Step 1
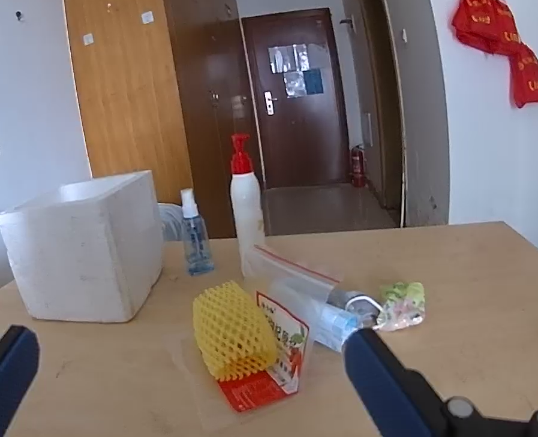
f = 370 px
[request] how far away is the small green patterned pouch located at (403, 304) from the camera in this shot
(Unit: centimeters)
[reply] Around 37.3 centimetres.
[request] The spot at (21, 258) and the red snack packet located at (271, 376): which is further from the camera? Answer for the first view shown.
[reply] The spot at (21, 258).
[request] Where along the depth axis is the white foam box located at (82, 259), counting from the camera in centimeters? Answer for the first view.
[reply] Around 38.8 centimetres.
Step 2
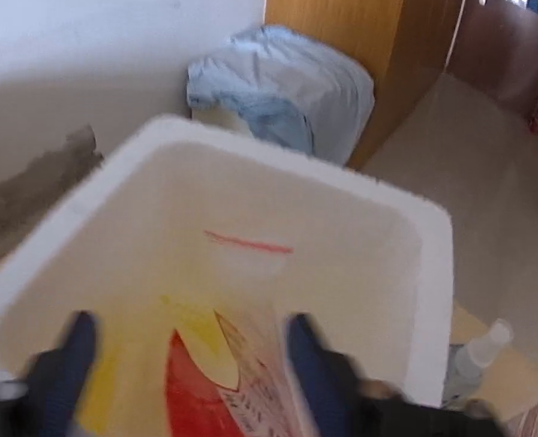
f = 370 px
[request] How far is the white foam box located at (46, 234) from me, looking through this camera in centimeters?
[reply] Around 13.3 centimetres.
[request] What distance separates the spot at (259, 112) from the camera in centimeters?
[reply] Around 114.5 centimetres.
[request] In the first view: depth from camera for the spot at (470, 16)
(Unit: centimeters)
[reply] Around 125.0 centimetres.
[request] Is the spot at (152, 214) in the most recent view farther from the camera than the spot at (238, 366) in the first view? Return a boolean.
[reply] False
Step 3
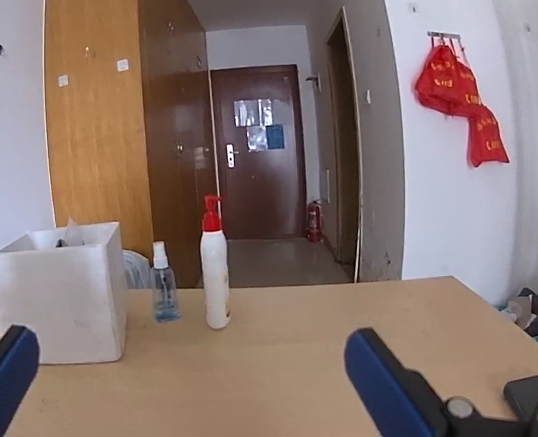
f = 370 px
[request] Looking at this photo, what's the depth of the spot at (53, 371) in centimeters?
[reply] Around 38.7 centimetres.
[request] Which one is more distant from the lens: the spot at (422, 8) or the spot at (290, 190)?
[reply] The spot at (290, 190).
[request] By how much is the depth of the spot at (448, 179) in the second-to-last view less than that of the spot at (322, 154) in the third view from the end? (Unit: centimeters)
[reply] 229.1 centimetres.
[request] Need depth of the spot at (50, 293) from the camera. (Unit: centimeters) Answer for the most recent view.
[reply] Around 38.8 centimetres.
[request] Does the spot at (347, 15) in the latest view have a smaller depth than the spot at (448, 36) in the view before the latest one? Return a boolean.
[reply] True
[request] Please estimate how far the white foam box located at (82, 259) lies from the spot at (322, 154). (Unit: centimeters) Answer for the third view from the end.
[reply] Around 395.0 centimetres.
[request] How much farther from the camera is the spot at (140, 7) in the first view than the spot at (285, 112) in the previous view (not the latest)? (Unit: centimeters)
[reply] 45.4 centimetres.
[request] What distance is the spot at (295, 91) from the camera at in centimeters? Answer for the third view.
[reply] Around 410.6 centimetres.
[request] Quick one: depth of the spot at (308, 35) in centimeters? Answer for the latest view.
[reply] Around 391.9 centimetres.
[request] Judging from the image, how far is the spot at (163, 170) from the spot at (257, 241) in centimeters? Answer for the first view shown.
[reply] Around 145.3 centimetres.
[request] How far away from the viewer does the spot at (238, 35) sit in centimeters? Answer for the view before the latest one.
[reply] Around 138.1 centimetres.
